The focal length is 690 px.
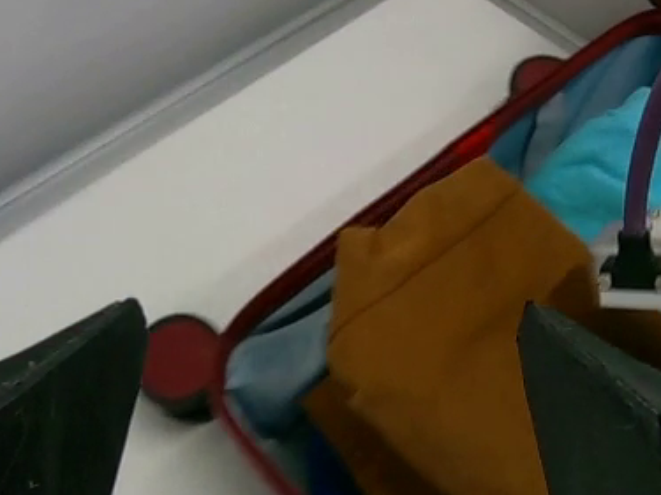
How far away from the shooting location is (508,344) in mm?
272

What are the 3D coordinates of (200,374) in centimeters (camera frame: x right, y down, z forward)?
(-7.0, 6.9, 37.8)

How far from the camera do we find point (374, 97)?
561mm

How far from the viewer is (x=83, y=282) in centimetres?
46.2

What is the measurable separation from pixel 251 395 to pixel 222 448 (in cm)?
9.9

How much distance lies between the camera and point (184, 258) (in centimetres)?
47.4

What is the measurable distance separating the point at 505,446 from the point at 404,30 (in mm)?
438

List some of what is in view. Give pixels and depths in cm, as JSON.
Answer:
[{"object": "red wheel", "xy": [178, 362], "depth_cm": 38.2}, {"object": "case", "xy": [559, 115], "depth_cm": 43.5}, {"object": "mustard garment", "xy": [443, 323], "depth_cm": 26.9}]

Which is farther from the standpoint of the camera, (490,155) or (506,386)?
(490,155)

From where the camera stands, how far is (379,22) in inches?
24.06

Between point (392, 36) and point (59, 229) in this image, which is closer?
point (59, 229)

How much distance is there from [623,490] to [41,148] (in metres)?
0.524

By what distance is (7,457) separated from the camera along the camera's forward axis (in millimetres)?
96

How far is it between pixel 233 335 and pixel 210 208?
7.59 inches

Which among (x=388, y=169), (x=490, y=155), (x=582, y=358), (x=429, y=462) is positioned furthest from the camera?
(x=388, y=169)

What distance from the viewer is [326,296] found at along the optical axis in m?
0.341

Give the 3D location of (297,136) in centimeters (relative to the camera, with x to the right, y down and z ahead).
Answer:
(-2.5, -8.6, 53.5)

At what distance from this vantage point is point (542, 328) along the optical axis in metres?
0.131
